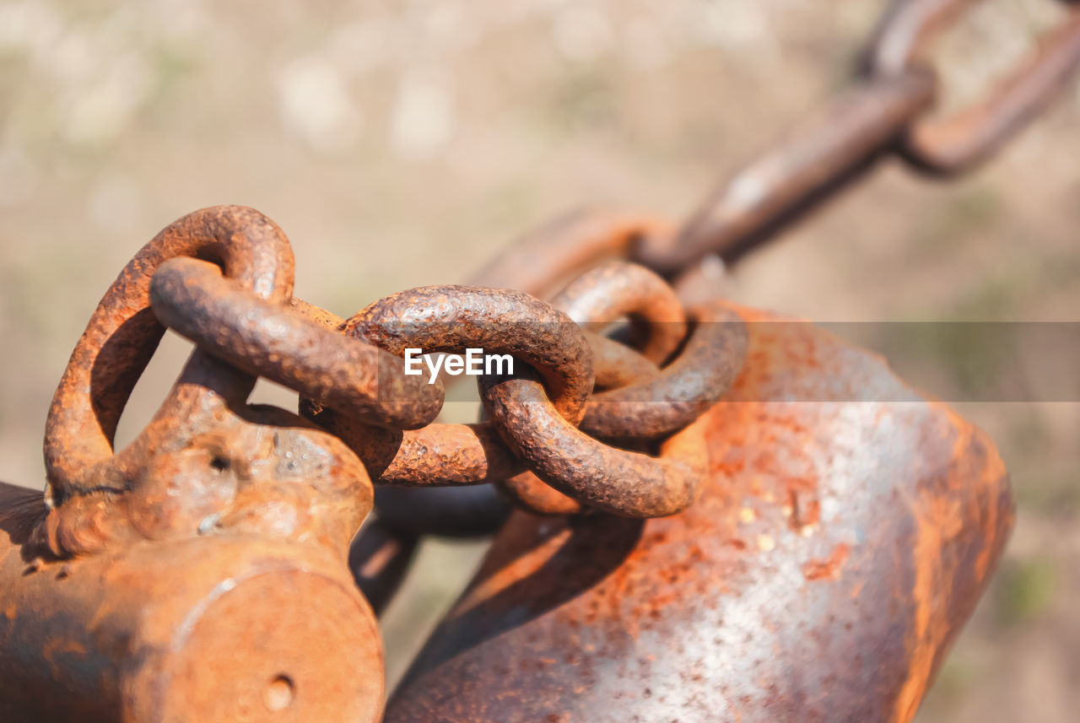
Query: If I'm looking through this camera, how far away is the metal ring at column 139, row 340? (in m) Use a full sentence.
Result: The range from the camera to the metal ring at column 139, row 340 is 0.227 m.
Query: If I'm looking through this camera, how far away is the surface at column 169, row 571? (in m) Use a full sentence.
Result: The range from the camera to the surface at column 169, row 571 is 0.202 m.
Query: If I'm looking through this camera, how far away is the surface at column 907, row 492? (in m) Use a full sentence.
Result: The range from the camera to the surface at column 907, row 492 is 0.281 m.
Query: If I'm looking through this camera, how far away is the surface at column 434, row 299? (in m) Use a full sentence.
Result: The range from the camera to the surface at column 434, row 299 is 0.219 m.
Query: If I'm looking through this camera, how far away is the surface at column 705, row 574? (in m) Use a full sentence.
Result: The range from the camera to the surface at column 705, row 574 is 0.270 m.
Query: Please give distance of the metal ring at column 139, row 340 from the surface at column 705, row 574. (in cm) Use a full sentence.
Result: Measured in 3D, the distance from the metal ring at column 139, row 340 to the surface at column 705, row 574 is 12.1 cm.
